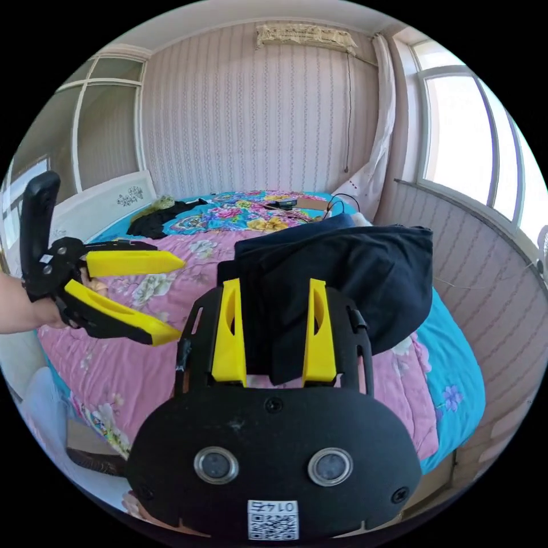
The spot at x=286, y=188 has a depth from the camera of 164.9 centimetres.
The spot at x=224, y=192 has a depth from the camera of 168.3 centimetres.
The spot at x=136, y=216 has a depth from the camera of 106.5 centimetres.
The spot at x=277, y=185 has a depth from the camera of 163.4 centimetres.
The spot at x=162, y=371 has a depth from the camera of 26.6 centimetres.
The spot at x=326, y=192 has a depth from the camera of 162.2 centimetres.
